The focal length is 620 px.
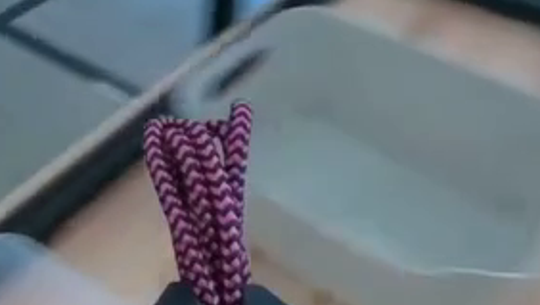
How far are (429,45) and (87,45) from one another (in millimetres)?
1699

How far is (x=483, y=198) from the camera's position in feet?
1.350

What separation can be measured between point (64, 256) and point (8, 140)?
1476 millimetres

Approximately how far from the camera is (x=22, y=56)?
197.3cm

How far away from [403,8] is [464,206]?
23.9 cm

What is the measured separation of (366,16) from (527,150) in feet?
0.731

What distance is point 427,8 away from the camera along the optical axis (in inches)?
23.23

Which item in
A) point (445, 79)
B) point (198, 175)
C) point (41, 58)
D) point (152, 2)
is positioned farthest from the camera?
point (152, 2)

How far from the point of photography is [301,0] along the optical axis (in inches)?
21.53

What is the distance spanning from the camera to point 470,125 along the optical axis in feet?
1.296

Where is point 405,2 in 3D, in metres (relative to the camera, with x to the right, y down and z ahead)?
(0.116, -0.131, 0.593)

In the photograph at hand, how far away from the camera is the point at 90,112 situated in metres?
1.799

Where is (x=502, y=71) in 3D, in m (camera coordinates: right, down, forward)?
(0.177, -0.061, 0.526)

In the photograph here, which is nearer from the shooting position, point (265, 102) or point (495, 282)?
point (495, 282)

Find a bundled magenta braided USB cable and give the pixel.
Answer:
[200, 187]

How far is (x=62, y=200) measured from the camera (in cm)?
36.0

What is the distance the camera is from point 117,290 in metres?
0.332

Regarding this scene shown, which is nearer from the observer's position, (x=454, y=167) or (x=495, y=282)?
(x=495, y=282)
